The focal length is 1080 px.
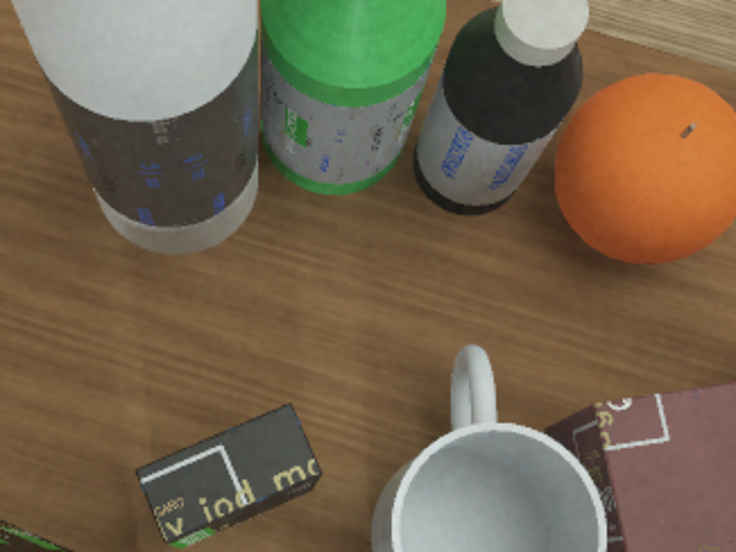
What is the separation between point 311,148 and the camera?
461mm

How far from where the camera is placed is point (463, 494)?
1.555 feet

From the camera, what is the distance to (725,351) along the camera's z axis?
508 mm

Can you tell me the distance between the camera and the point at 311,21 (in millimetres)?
388

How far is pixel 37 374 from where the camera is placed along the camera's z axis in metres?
0.474

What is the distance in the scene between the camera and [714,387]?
0.422 metres

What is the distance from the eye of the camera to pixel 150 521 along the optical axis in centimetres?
46.1

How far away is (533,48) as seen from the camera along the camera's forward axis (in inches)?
14.96
